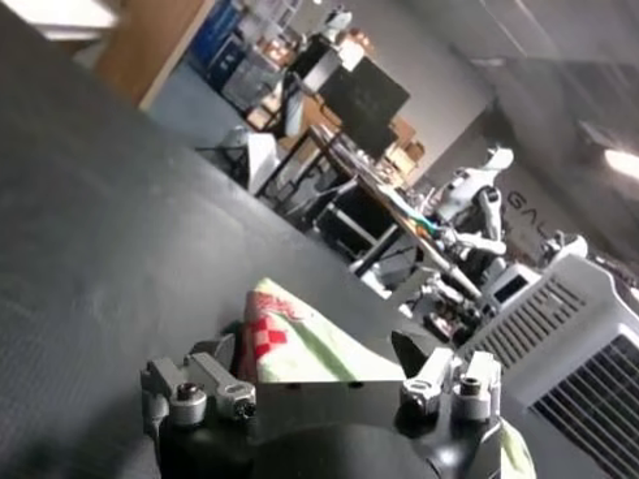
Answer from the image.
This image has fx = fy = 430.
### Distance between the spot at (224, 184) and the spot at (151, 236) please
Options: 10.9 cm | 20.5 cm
20.5 cm

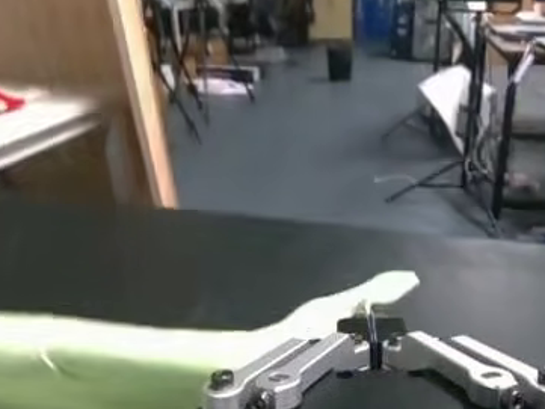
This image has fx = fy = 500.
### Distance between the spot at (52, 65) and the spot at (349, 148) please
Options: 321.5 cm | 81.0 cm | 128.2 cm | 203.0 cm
203.0 cm

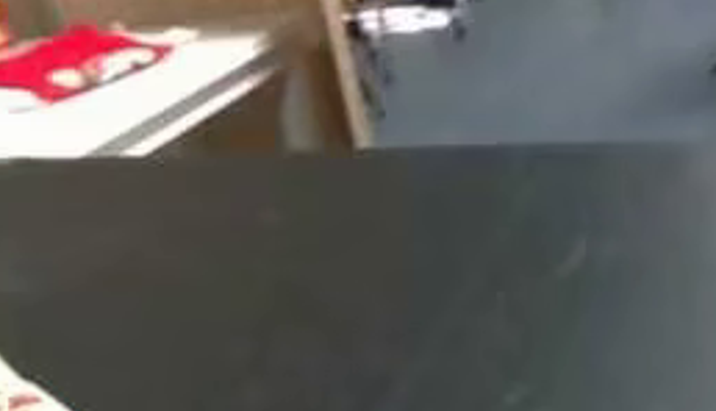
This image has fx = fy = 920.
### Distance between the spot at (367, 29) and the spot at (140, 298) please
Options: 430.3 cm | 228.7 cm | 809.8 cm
430.3 cm

